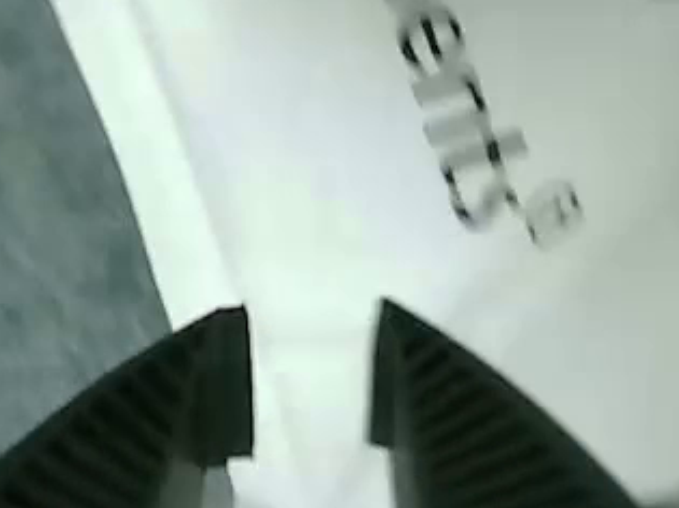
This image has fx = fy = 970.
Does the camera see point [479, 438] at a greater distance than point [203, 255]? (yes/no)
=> No.
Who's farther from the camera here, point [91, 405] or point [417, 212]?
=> point [417, 212]
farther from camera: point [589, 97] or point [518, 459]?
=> point [589, 97]
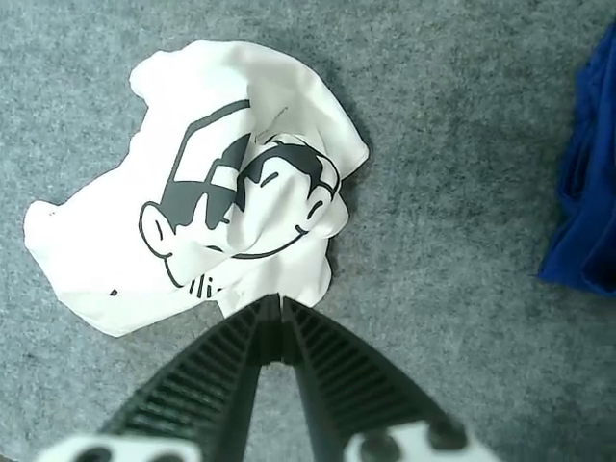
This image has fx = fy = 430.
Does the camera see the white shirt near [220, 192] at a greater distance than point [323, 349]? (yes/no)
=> Yes.
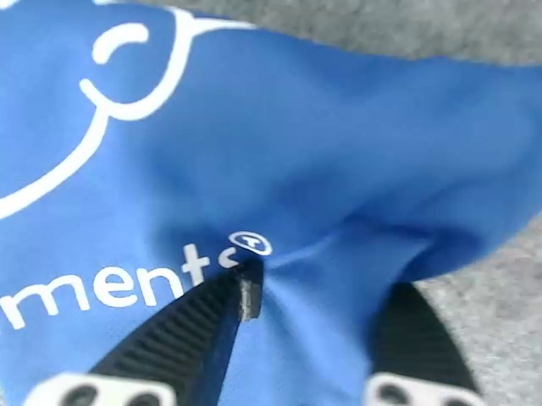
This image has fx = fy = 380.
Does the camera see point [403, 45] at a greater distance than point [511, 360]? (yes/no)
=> No.
